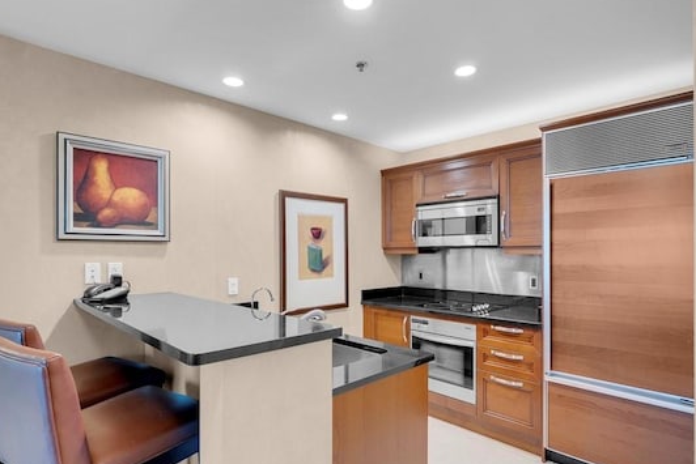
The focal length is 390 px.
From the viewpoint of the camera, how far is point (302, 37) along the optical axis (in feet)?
6.93

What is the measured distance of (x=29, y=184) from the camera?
2.10 meters

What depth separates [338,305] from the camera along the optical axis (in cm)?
363

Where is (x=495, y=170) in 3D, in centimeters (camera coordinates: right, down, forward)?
(121, -50, 327)

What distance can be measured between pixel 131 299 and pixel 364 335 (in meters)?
2.30

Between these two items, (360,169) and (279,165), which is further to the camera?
(360,169)

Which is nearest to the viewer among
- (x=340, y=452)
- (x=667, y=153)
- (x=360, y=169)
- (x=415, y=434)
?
(x=340, y=452)

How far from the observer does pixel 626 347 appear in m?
2.24

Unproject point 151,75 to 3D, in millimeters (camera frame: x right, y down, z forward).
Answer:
(-1251, -992, 2533)

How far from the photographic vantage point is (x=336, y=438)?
4.30 ft

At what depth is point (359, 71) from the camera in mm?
2493

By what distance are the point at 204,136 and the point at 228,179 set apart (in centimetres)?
34

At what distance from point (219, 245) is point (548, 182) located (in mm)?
2306

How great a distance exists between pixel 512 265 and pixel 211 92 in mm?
2813

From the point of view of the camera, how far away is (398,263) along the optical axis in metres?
4.33

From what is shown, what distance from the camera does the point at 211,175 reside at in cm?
283

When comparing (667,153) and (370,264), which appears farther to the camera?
(370,264)

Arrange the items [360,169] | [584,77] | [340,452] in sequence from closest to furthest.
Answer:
[340,452]
[584,77]
[360,169]

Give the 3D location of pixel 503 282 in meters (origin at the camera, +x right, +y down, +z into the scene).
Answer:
(1.39, 0.46, 3.52)

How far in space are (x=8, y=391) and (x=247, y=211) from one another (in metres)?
2.10

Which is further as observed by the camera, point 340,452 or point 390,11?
point 390,11

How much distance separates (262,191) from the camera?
3.13 meters

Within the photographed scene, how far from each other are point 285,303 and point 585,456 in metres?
2.29
